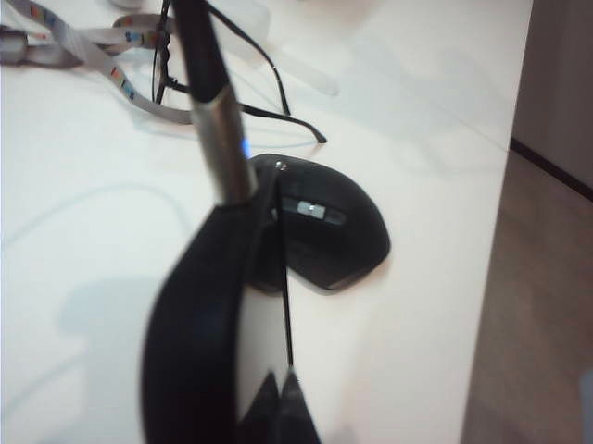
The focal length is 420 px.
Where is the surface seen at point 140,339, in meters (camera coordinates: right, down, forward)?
(-0.084, 0.060, 0.215)

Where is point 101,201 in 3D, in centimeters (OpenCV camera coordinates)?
(-12.3, -1.3, 25.5)

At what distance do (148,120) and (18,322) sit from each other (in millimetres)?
166

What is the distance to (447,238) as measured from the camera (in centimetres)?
35.8

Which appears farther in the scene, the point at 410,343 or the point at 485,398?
the point at 485,398

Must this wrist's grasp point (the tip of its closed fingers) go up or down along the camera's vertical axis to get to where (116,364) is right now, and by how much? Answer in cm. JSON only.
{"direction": "down", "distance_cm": 3.1}

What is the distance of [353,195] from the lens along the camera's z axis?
28.0 centimetres

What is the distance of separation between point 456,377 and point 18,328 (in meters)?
0.251

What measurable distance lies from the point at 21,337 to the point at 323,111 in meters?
0.301

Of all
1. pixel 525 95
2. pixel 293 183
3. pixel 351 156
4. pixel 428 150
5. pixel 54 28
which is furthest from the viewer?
pixel 525 95

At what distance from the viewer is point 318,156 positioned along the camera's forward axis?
358 millimetres

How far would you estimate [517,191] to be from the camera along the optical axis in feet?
6.387

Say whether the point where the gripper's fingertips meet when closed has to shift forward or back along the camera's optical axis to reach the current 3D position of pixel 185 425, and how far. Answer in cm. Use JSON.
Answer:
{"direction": "back", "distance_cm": 4.6}

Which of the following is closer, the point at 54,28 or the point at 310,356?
the point at 310,356

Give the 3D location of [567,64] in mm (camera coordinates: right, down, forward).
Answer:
(1138, -688, 1824)

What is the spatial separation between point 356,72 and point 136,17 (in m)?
0.229

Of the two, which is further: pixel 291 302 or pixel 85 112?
pixel 85 112

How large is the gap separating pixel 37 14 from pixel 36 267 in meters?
0.210

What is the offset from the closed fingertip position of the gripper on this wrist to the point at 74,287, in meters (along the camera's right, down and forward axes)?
(-0.109, -0.005, 0.124)

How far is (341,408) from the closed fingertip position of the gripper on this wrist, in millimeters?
156

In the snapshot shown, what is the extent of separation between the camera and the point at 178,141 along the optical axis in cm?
30.8

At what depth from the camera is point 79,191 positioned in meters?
0.253

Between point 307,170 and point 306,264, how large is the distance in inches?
2.51

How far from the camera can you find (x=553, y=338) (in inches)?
56.96

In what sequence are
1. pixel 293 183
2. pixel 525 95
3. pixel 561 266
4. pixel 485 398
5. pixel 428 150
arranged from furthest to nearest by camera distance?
pixel 525 95 → pixel 561 266 → pixel 485 398 → pixel 428 150 → pixel 293 183

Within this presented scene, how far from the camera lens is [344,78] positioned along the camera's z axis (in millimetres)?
453

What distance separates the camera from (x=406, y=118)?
45.2 centimetres
